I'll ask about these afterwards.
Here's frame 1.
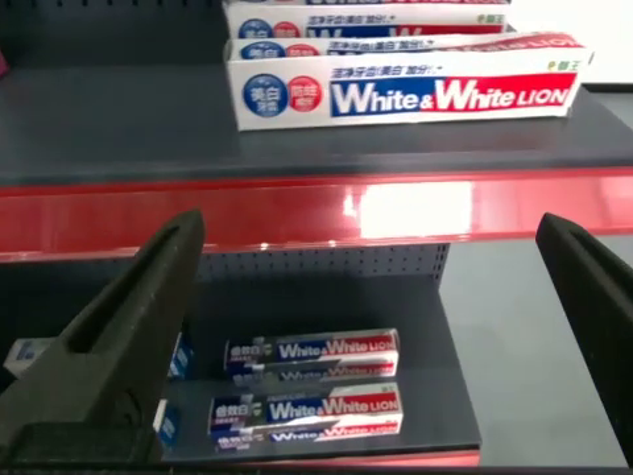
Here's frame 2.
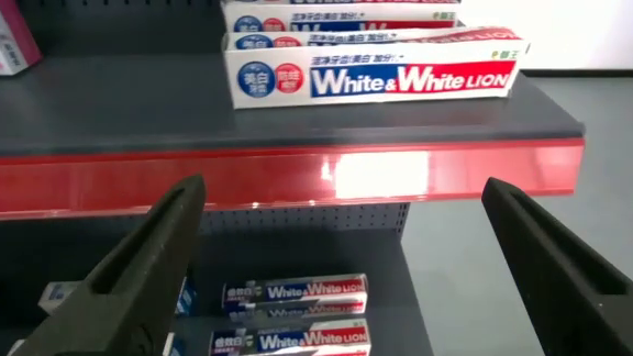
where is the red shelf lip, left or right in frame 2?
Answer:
Left.
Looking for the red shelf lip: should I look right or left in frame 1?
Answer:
Left.
